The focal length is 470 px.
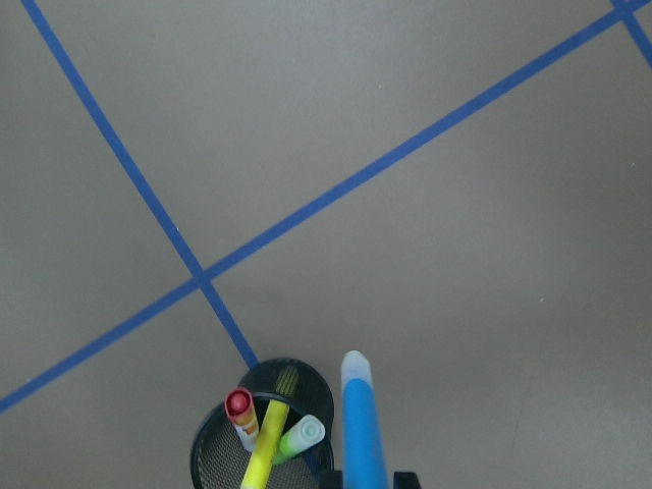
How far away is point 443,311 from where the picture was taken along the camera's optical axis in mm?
374

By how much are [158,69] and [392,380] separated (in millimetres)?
316

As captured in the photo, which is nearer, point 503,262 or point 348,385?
point 348,385

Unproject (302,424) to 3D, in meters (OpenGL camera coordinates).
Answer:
(-0.015, -0.110, -0.285)

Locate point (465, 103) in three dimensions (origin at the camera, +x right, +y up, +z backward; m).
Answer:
(0.109, 0.110, -0.370)

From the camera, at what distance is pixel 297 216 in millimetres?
379

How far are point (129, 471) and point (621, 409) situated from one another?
40.0 centimetres

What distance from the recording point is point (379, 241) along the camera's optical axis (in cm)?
37.6

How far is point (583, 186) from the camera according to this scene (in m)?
0.367

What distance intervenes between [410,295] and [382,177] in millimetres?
97

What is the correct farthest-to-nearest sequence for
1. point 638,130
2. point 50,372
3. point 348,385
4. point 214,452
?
1. point 50,372
2. point 638,130
3. point 214,452
4. point 348,385

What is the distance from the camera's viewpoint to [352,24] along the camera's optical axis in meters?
0.374

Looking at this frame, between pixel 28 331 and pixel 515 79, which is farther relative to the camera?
pixel 28 331

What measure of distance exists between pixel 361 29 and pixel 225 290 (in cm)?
23.7

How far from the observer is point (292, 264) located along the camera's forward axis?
0.380 metres

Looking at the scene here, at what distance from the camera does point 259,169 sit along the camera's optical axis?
0.380m

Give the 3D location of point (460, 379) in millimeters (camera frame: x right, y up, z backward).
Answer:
(107, -109, -374)

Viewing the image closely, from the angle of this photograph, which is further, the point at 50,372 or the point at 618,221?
the point at 50,372

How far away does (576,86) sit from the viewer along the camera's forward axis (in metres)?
0.366

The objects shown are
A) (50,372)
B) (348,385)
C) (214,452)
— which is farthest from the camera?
(50,372)

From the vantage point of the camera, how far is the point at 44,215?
1.280 ft

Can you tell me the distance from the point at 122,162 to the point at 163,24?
0.383ft

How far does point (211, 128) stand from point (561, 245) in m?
0.294
